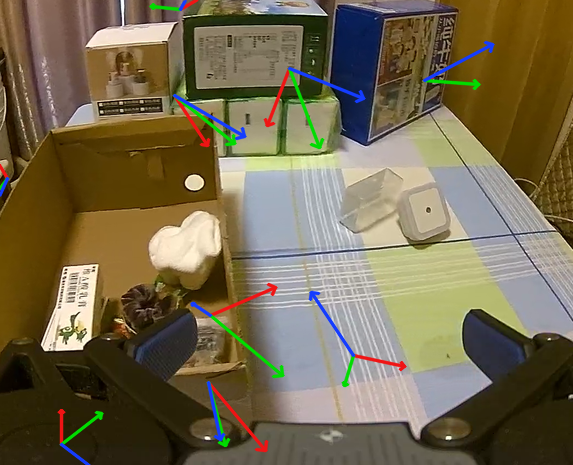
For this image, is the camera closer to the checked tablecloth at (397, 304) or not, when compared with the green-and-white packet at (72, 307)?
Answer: no
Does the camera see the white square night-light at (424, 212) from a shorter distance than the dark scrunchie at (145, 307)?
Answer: no
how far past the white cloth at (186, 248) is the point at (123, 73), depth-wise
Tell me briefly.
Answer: Roughly 164 millimeters.
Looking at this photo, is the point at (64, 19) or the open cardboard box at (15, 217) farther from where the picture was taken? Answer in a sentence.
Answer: The point at (64, 19) is the more distant one.
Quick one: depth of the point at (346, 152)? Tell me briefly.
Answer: Around 657 millimeters.
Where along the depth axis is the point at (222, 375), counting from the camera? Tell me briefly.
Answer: Roughly 222 millimeters.
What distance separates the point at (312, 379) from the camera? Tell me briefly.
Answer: 356 millimeters from the camera.
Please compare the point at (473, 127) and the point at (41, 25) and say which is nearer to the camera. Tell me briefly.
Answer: The point at (473, 127), by the look of it.
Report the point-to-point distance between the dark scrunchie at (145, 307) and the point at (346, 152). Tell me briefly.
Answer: roughly 422 millimeters
